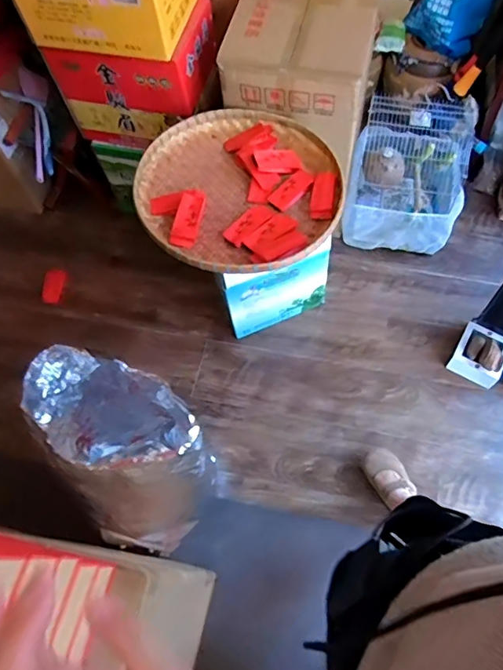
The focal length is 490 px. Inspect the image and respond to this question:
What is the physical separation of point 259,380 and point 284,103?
0.768 meters

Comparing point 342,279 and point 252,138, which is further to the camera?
point 342,279

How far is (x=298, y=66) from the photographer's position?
1.224 m

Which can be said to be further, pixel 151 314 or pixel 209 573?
pixel 151 314

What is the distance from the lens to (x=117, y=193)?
173.2 cm

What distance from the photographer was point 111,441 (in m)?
1.383

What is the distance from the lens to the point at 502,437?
1.345m

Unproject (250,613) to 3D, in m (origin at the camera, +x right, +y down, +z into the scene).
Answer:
(0.003, 0.696, 1.266)

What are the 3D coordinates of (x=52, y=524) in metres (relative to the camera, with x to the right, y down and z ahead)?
(-0.568, 0.546, 1.506)

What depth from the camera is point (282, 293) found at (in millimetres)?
1414

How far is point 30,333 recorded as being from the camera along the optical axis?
1620 mm

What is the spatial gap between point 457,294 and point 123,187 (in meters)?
1.179

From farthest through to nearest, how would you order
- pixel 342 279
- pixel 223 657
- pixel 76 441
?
pixel 342 279 → pixel 76 441 → pixel 223 657

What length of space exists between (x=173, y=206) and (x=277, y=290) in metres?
0.373

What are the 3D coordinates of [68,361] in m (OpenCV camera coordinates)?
(-0.419, 0.059, 1.186)

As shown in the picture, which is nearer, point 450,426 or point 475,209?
point 450,426

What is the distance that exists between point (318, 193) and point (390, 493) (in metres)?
0.781

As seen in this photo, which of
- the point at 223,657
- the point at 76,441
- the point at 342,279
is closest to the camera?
the point at 223,657

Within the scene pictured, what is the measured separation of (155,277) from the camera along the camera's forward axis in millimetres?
1690

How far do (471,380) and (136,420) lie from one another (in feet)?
3.189

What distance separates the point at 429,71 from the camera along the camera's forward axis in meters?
1.677

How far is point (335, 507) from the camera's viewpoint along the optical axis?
1.327 meters

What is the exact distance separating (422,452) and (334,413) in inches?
10.43
